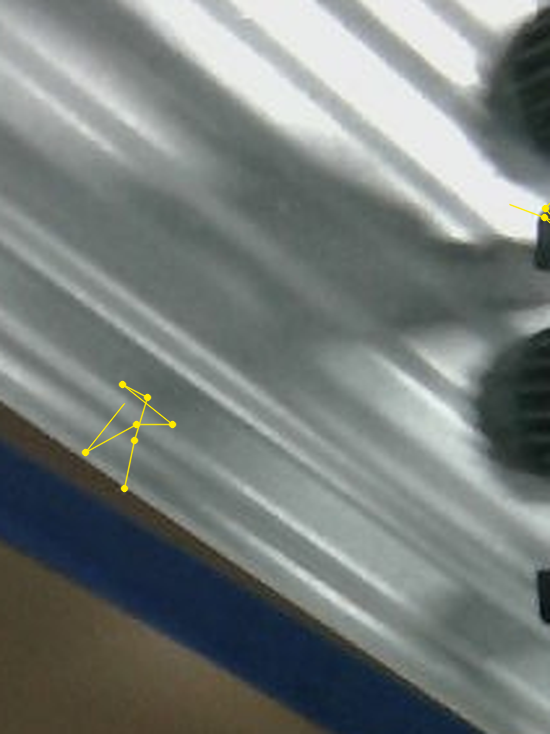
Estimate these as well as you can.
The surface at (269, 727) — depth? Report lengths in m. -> 0.147 m
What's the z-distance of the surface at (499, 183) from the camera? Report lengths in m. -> 0.162 m
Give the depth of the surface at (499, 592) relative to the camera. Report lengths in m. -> 0.159 m
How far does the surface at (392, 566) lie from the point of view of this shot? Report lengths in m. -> 0.153 m
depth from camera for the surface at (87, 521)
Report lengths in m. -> 0.140 m
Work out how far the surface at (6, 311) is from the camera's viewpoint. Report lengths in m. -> 0.137 m
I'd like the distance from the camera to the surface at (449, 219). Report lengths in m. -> 0.159 m
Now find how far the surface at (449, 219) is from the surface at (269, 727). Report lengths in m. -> 0.068 m
